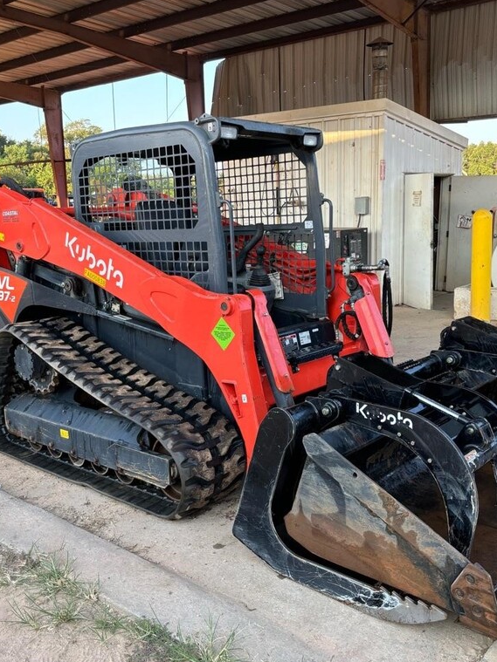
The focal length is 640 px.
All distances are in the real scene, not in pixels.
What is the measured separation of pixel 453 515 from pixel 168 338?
1.88 m

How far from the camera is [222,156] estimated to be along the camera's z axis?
4316 millimetres

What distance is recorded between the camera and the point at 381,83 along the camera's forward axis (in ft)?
36.6

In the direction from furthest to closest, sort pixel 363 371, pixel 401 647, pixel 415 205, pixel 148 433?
1. pixel 415 205
2. pixel 148 433
3. pixel 363 371
4. pixel 401 647

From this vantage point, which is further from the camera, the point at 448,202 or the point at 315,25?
the point at 315,25

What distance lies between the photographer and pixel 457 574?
2.32m

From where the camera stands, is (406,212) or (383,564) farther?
(406,212)

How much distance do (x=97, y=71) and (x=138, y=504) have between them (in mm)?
16684

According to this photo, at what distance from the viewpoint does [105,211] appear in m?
4.08

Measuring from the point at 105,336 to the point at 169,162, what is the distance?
1.30 meters

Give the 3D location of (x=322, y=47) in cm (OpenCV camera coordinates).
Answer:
(169, -645, 1420)

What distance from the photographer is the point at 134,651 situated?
8.01ft

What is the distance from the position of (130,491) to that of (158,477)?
416mm

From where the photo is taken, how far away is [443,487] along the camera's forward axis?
2.50 meters

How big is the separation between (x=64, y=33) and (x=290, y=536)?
13342mm

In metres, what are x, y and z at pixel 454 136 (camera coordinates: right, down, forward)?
(3.96, -3.74, 12.00)

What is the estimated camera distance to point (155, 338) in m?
3.85

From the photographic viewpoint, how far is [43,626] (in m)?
2.61

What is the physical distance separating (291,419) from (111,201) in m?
2.03

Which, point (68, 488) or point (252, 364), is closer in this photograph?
point (252, 364)

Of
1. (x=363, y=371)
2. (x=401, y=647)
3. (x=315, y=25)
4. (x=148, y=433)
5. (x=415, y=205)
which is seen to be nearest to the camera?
(x=401, y=647)

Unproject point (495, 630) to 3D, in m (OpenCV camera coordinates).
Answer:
(0.87, 1.05, 2.27)

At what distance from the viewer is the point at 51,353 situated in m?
3.98
